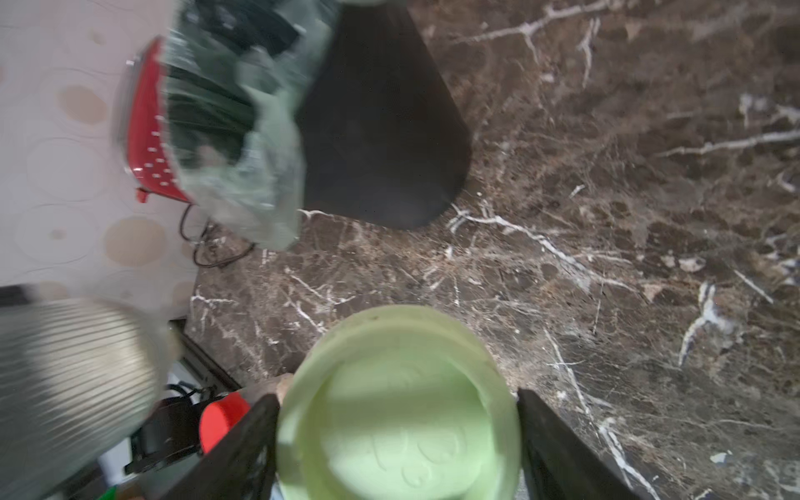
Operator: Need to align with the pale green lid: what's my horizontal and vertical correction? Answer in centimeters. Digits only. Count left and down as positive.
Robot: 0.1, 0.6
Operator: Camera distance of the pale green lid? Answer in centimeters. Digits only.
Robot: 9.7
